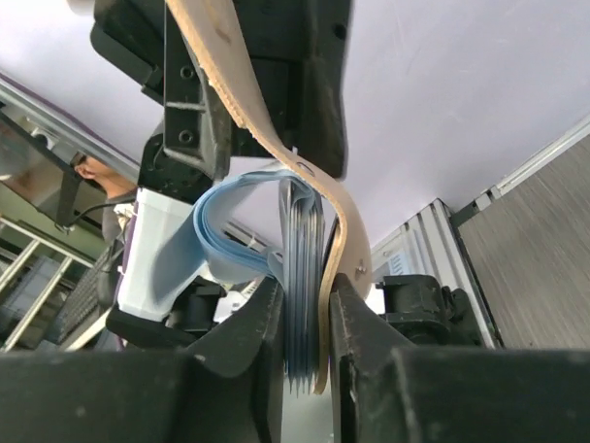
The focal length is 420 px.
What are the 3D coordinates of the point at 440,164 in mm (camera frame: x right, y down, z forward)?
(245, -96, 699)

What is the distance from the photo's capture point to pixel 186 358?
0.134 ft

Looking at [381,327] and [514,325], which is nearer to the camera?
[381,327]

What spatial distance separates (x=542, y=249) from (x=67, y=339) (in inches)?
32.77

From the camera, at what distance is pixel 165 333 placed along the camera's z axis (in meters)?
0.45

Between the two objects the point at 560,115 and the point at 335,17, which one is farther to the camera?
the point at 560,115

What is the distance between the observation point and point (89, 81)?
25.24 inches

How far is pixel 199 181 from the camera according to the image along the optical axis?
1.109 ft

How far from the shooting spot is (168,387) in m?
0.04

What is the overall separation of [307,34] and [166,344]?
0.36m

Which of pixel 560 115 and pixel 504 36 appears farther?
pixel 560 115

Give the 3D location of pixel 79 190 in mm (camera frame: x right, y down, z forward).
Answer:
(-296, -42, 591)

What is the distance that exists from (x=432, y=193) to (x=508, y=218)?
0.17m

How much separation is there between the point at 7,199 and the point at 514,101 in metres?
4.41

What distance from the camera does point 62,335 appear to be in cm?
86.1

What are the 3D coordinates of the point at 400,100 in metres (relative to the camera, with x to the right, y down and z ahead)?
(0.161, -0.184, 0.635)

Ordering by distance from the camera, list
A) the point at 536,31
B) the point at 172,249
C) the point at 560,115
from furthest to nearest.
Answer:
the point at 560,115 → the point at 536,31 → the point at 172,249

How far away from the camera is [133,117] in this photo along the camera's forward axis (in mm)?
672

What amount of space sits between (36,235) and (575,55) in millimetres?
4340

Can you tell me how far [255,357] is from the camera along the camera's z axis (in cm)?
7.3

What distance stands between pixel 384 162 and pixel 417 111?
10.1cm

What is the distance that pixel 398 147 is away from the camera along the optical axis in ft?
2.24

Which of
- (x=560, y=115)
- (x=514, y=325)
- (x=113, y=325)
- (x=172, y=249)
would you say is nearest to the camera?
(x=172, y=249)
